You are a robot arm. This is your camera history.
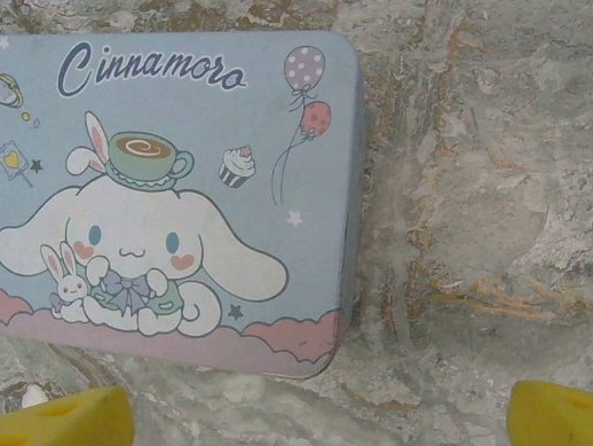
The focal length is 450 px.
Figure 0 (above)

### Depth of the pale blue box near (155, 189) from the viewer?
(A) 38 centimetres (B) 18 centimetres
B

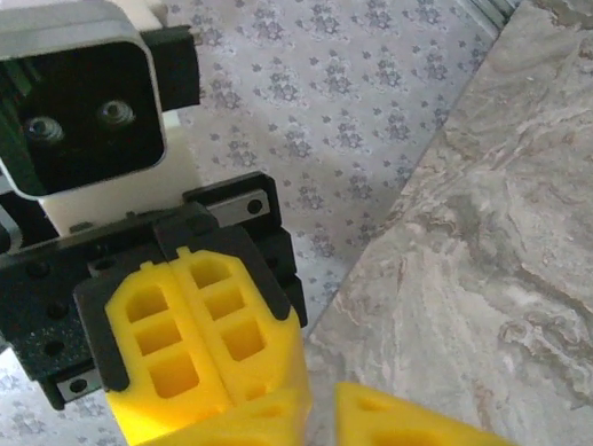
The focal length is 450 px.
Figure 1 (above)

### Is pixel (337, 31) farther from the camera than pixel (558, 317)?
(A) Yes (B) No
A

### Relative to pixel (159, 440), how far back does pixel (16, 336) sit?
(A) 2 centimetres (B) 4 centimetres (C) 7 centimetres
C

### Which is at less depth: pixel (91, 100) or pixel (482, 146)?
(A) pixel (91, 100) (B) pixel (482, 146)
A

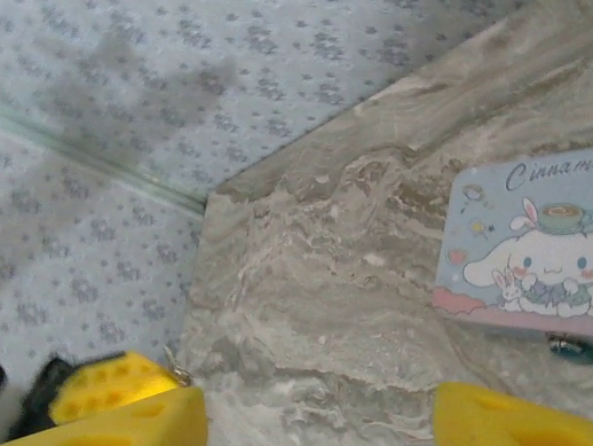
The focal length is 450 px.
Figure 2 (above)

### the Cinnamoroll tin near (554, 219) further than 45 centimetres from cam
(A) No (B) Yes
A

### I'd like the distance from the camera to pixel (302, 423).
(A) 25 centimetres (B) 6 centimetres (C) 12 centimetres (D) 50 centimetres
D

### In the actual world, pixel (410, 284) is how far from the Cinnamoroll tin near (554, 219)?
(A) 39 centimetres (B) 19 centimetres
B

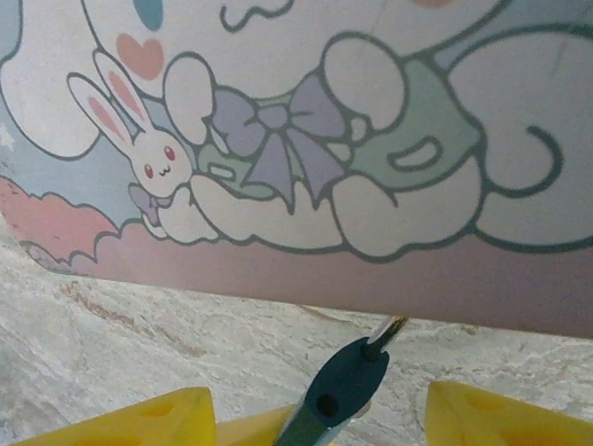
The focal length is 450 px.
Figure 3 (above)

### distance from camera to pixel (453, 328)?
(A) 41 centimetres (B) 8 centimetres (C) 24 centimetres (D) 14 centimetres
D

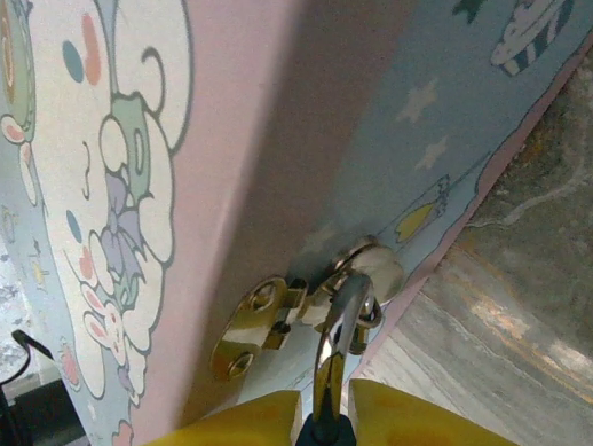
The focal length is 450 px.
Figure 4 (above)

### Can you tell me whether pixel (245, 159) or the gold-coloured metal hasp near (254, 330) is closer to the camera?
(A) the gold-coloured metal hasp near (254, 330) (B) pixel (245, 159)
B

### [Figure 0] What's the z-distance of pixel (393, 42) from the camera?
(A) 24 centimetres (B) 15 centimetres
A

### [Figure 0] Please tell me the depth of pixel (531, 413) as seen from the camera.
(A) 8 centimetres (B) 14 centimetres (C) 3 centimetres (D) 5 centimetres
A

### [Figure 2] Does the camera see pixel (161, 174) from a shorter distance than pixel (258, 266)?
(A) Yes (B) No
B

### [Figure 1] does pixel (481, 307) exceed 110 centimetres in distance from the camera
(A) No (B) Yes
A

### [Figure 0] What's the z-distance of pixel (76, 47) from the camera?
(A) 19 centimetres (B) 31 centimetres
A

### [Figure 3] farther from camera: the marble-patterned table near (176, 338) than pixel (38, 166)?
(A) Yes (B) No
A

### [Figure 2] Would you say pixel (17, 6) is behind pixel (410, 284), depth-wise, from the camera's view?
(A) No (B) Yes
B

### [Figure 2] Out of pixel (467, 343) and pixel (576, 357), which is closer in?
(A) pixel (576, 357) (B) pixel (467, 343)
A

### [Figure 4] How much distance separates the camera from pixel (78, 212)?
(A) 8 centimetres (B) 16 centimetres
A

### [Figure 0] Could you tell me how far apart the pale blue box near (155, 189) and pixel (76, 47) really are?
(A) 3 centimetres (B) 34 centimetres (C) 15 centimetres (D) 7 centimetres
D

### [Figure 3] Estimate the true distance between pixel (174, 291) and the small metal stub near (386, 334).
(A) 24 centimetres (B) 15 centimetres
B

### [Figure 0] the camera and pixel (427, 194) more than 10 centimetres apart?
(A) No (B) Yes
B

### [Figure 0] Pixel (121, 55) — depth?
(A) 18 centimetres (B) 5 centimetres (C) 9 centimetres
A

